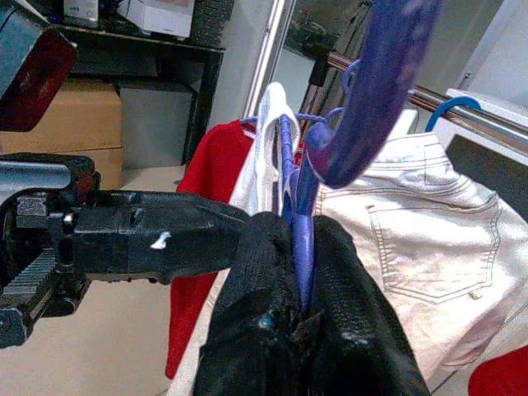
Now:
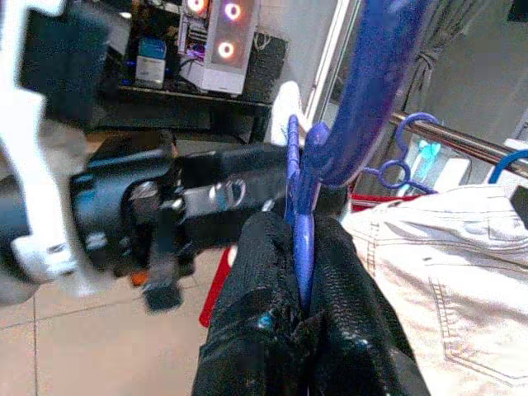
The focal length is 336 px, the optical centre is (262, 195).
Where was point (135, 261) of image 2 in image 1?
moved
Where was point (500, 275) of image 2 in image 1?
[432, 214]
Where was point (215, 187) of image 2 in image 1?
moved
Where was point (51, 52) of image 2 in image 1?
moved
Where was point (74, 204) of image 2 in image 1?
out of view
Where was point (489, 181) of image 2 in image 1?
[426, 129]
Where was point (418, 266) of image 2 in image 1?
[362, 214]
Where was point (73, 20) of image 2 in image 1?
out of view
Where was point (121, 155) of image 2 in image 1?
moved
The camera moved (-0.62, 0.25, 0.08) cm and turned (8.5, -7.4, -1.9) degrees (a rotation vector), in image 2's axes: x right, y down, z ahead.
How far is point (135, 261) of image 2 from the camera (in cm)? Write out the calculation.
Match in image 1: it moved, so can't triangulate
Depth ≈ 12.8 cm
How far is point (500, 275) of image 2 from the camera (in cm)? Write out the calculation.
Match in image 1: (432, 214)
Lens distortion: small
With the camera's turn undone = (432, 214) rotated by (-8.5, 7.4, 1.9) degrees = (494, 276)
Shift in x = 494 − 500 = -6 px, too small to triangulate
Depth ≈ 34.7 cm
